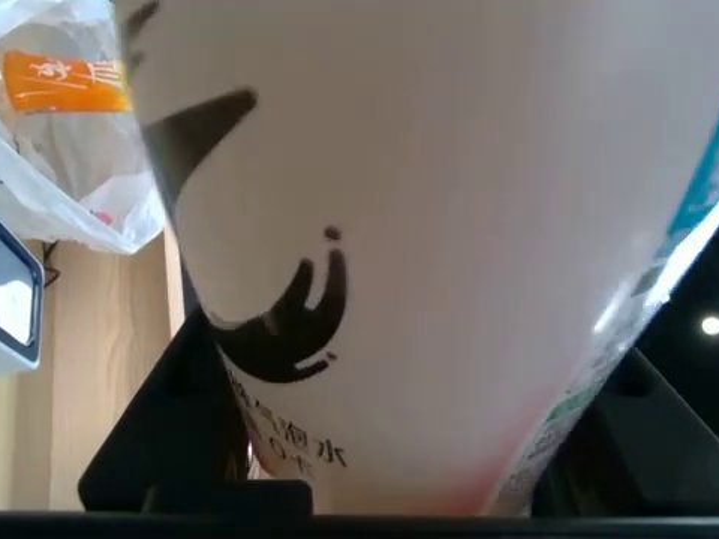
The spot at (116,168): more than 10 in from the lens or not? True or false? true
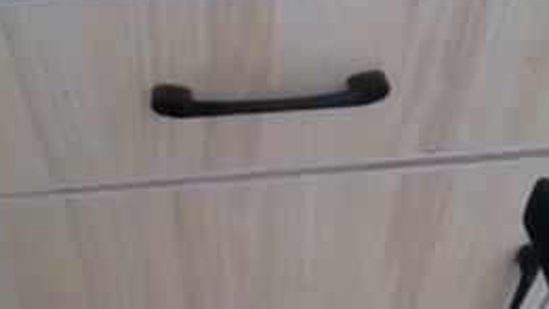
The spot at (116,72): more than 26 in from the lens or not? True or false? false
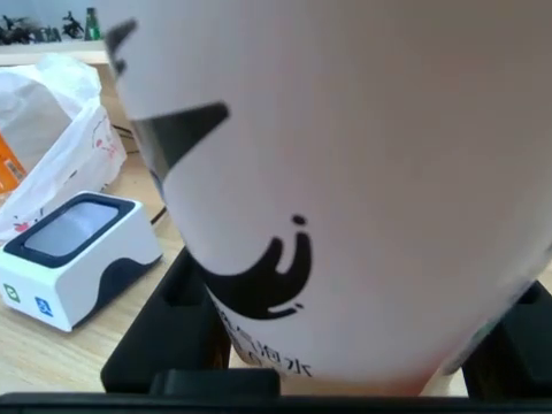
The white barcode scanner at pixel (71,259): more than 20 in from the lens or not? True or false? false
